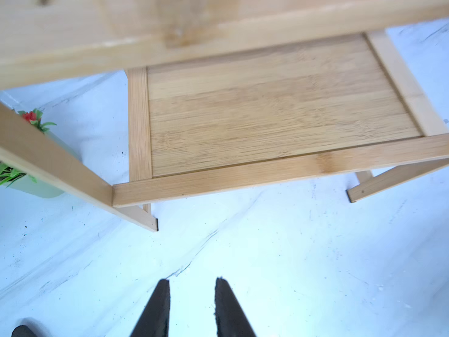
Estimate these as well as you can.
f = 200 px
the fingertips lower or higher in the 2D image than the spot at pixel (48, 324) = Higher.
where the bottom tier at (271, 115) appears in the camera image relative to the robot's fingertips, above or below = Above.
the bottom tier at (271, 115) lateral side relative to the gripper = Right.
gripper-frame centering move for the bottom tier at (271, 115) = Right: 8 cm, then up: 4 cm.
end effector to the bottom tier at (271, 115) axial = 15 cm.
